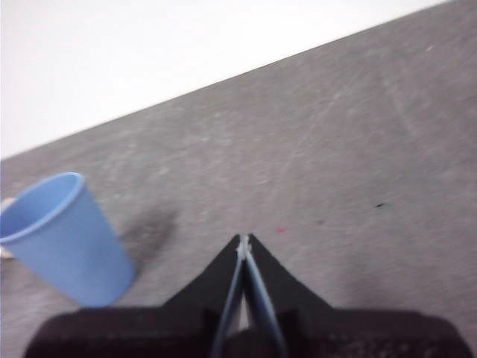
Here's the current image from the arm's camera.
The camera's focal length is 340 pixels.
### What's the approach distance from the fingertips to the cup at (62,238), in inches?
~4.2 in

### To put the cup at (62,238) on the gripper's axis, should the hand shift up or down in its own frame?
Down

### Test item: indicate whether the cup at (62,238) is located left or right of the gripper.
Left

